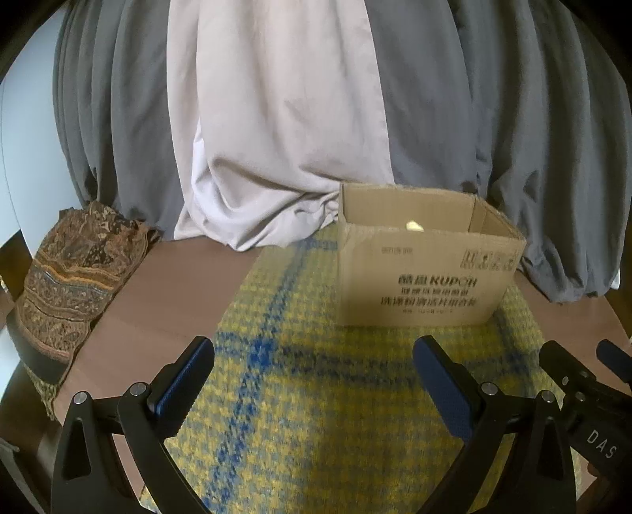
Compute the depth of the point at (139, 375) in camera coordinates.
A) 0.257 metres
B) 0.549 metres
C) 0.120 metres
D) 1.174 metres
A) 0.257 metres

In this picture, how far from the camera is the cardboard box at pixel (427, 276)?
A) 0.156 metres
B) 0.254 metres
C) 0.413 metres
B) 0.254 metres

What distance separates the point at (234, 390) from the camera?
A) 0.781 metres
B) 0.364 metres
C) 0.534 metres
D) 0.249 metres
D) 0.249 metres

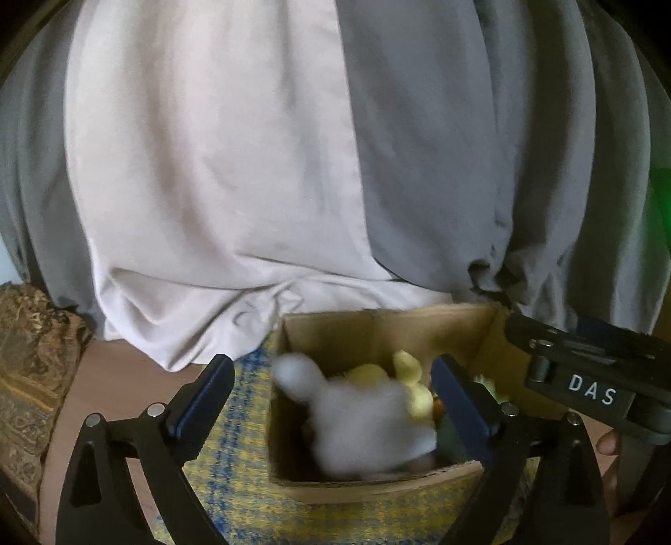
Compute the depth of the point at (238, 108) in camera coordinates.
A) 0.214 metres
B) 0.406 metres
A) 0.214 metres

In this picture, how far from the camera is the point at (233, 100)?
A) 0.434 metres
B) 0.209 metres
C) 0.902 metres
B) 0.209 metres

What distance separates the point at (265, 275) from the camera?
A) 0.815 metres
B) 0.388 metres
C) 1.708 metres
B) 0.388 metres

